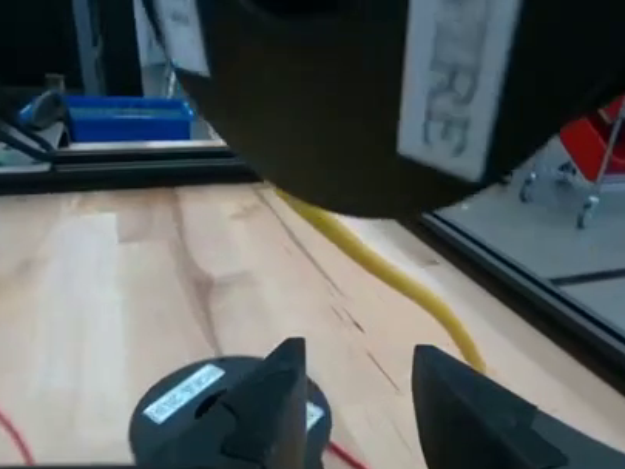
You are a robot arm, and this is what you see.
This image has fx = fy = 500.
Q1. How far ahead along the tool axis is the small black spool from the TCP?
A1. around 6 centimetres

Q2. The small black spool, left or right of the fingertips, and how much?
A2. 6 centimetres to the left

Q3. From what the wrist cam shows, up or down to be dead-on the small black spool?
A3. down

